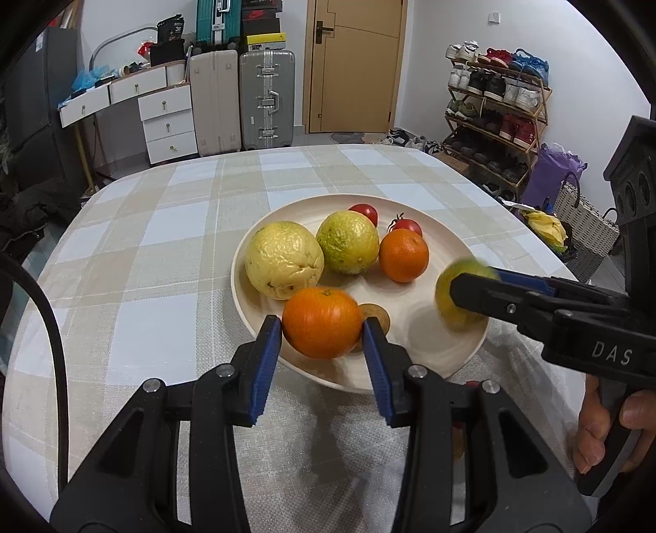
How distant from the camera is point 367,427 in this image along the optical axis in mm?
136

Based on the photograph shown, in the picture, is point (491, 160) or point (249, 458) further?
point (491, 160)

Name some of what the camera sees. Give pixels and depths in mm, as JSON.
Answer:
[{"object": "checked tablecloth", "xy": [164, 246], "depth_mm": 259}, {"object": "shoe rack", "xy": [498, 110], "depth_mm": 1243}, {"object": "orange", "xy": [322, 322], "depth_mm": 113}]

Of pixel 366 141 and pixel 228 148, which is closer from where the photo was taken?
pixel 228 148

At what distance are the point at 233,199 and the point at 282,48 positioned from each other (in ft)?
5.956

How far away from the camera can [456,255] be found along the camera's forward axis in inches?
9.38

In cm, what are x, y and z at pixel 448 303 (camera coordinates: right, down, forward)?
(8.7, 3.1, 15.3)

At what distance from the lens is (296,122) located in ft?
7.392

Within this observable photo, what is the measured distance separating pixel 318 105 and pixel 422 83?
3.706 feet

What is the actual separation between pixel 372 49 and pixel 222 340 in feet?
9.171

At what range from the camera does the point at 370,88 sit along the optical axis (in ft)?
7.111

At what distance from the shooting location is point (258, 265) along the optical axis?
0.581 ft

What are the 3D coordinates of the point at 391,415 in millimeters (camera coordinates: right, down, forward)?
(21, 48, 63)

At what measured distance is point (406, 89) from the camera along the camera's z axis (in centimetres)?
225.1

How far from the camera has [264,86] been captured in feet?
4.766

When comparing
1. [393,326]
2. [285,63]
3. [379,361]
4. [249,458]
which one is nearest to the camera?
[379,361]

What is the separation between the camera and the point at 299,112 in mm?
2186

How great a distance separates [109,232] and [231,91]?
5.338 feet
